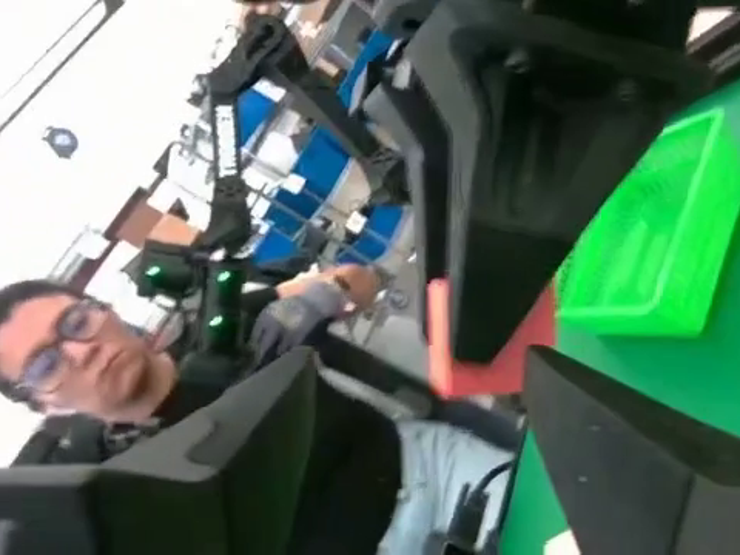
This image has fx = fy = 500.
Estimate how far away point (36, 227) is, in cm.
250.8
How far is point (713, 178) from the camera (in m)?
0.302
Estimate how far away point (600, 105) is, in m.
0.107
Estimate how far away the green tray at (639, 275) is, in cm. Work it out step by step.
Real size ≈ 15.7 cm
Edge pixels: (621, 334), (687, 117)
Size in pixels = √((687 − 621)² + (334 − 117)²) = 227 px
Depth = focal length × real size / size in pixels = 500 × 15.7 / 227 = 34.6 cm
